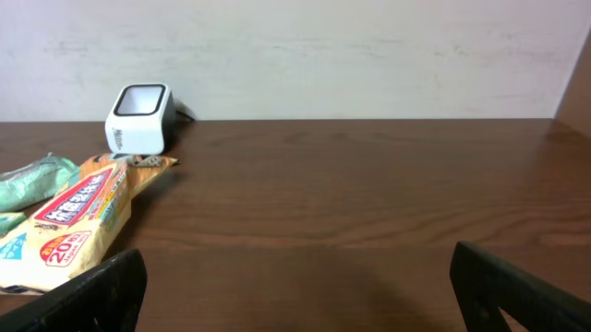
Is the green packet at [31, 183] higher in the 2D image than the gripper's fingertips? yes
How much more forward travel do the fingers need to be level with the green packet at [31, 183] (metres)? 0.253 metres
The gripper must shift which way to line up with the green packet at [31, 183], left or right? left
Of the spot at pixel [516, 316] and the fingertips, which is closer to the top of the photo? the fingertips
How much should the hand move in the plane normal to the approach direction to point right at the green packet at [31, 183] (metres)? 0.328 metres left; 0.105 metres down
